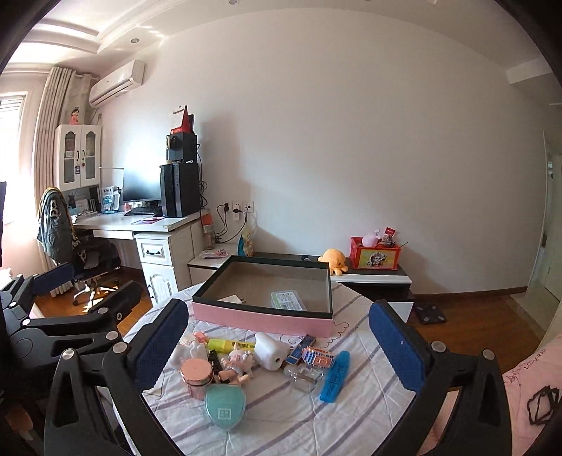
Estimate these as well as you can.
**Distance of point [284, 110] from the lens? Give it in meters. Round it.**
1.4

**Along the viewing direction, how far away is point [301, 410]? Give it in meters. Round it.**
0.2

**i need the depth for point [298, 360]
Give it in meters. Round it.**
0.3

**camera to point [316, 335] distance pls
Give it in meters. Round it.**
0.4

